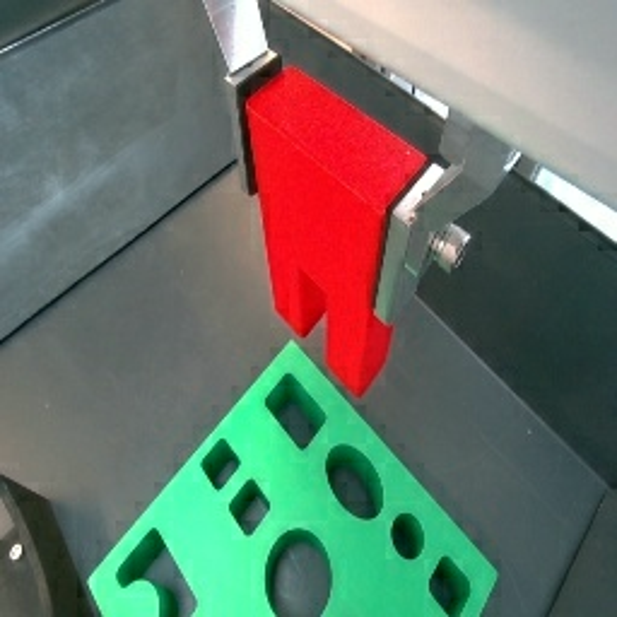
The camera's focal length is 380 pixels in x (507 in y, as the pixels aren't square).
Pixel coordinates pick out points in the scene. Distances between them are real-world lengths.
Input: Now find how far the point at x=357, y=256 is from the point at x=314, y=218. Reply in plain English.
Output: Just about 0.020 m.
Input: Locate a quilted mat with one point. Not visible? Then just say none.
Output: none
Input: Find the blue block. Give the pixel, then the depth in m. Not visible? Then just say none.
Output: none
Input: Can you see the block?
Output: Yes
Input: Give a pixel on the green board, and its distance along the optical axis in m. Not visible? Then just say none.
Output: x=302, y=519, 0.312 m
